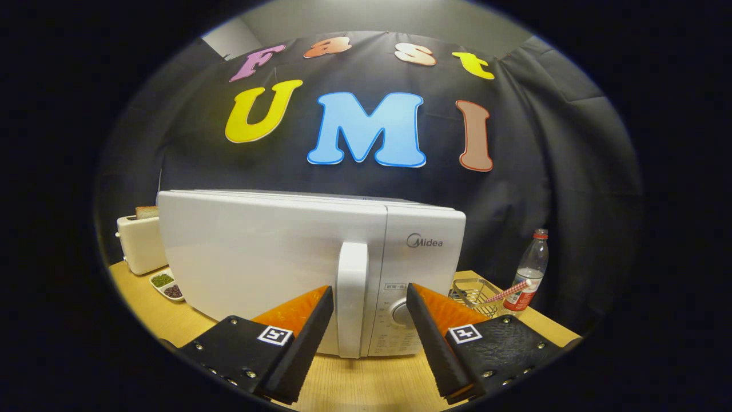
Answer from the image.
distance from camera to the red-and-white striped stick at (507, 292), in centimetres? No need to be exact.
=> 20 cm.
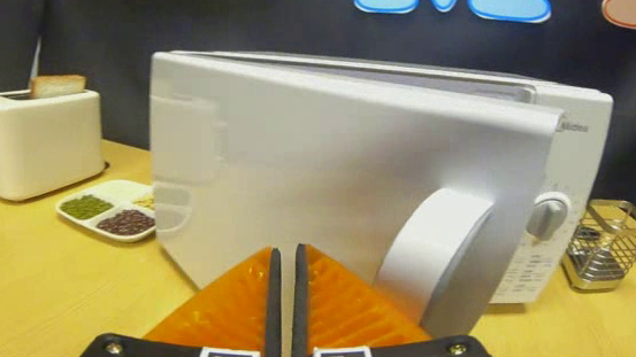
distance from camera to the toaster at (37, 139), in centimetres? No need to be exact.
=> 43 cm.
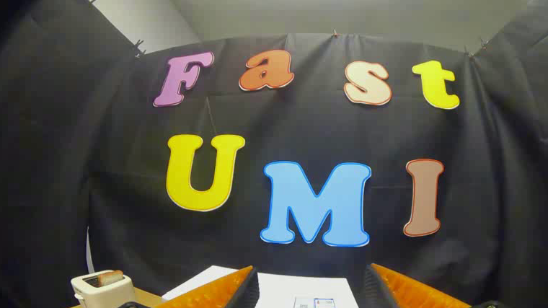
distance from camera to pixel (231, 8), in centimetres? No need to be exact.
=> 181 cm.
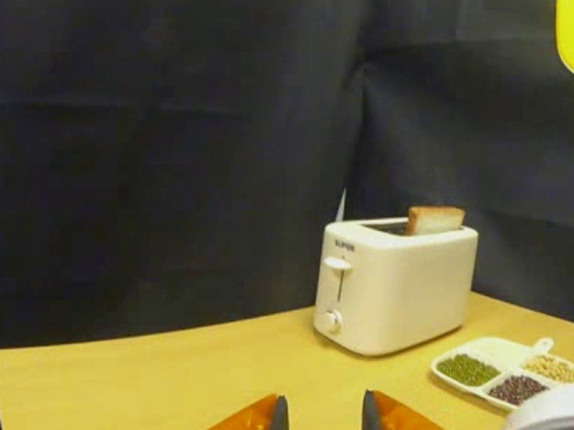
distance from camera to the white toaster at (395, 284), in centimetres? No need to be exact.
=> 51 cm.
